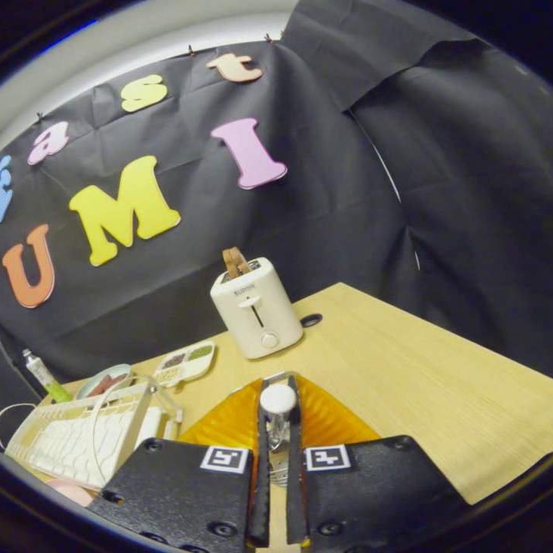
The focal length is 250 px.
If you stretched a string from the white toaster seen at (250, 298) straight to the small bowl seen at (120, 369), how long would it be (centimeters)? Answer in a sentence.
In the real scene, the white toaster seen at (250, 298) and the small bowl seen at (120, 369) are separated by 51 cm, point to point.
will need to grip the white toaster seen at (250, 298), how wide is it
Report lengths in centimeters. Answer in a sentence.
The physical width of the white toaster seen at (250, 298) comes out to 12 cm.
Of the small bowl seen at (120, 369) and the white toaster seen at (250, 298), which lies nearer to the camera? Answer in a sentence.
Of the small bowl seen at (120, 369) and the white toaster seen at (250, 298), the shallower in depth is the white toaster.
